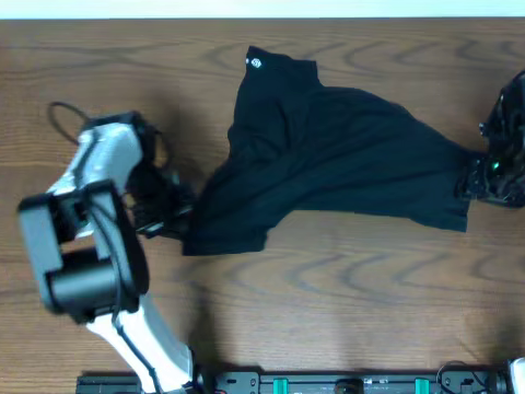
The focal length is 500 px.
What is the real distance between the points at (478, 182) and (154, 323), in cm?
47.5
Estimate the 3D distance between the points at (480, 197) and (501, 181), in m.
0.056
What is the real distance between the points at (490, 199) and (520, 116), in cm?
14.9
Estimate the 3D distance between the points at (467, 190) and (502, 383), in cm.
27.3
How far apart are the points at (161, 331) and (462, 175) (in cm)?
47.0
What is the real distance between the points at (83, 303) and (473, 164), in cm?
53.2
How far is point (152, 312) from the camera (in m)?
0.610
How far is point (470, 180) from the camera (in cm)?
71.5
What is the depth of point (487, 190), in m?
0.714
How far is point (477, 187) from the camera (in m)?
0.713
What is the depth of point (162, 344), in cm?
62.2
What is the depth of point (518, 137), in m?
0.570
